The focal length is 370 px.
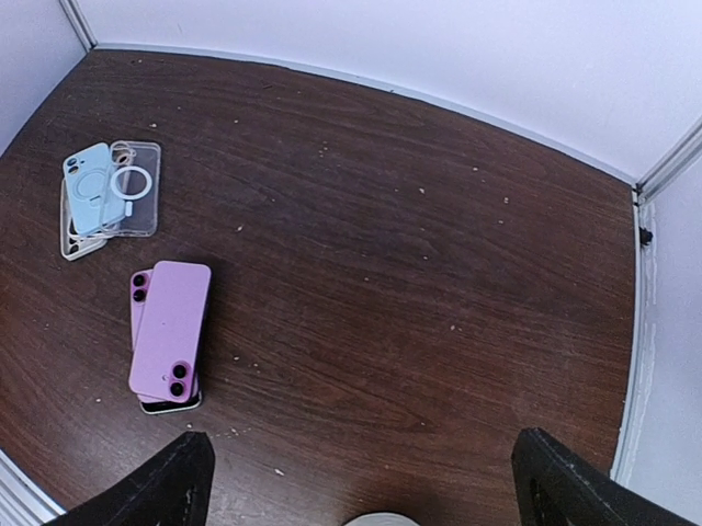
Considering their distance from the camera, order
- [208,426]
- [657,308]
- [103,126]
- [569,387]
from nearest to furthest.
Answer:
[208,426], [569,387], [657,308], [103,126]

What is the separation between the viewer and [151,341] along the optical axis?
13.13 inches

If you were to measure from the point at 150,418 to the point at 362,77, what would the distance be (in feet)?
1.807

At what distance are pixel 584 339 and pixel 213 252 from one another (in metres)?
0.451

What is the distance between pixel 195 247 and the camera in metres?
0.412

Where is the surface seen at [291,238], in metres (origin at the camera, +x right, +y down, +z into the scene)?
(-0.075, -0.026, 0.420)

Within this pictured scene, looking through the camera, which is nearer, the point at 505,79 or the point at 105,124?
the point at 505,79

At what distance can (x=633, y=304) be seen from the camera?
0.400 m

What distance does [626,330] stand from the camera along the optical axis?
0.386 m

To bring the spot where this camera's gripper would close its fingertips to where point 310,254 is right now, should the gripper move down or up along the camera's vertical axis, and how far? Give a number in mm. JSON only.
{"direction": "up", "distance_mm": 61}

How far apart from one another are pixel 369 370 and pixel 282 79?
0.447 metres

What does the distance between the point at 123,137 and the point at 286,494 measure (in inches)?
21.38

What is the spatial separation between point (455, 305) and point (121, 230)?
1.314 ft

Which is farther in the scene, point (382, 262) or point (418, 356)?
point (382, 262)

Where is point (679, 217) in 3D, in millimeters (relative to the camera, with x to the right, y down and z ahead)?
(487, -65, 411)

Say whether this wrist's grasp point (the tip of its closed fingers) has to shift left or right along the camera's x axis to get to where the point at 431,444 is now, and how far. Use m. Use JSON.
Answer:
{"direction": "right", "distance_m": 0.073}

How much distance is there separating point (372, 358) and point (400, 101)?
36.9cm

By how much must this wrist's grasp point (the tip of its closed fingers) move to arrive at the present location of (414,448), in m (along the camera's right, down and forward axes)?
(0.055, 0.132, 0.242)

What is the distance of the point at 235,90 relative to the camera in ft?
1.698

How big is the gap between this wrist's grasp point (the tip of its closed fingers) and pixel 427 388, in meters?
0.286

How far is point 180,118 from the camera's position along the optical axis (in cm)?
49.4

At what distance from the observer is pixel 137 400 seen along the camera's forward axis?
0.338 metres

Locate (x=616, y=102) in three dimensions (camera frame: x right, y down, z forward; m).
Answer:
(0.369, -0.225, 0.405)

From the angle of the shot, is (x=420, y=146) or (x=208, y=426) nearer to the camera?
(x=208, y=426)

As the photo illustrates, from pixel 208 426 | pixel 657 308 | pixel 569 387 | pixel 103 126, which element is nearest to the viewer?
pixel 208 426

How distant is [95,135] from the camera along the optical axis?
1.589ft

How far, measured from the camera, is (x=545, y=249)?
42.6 cm
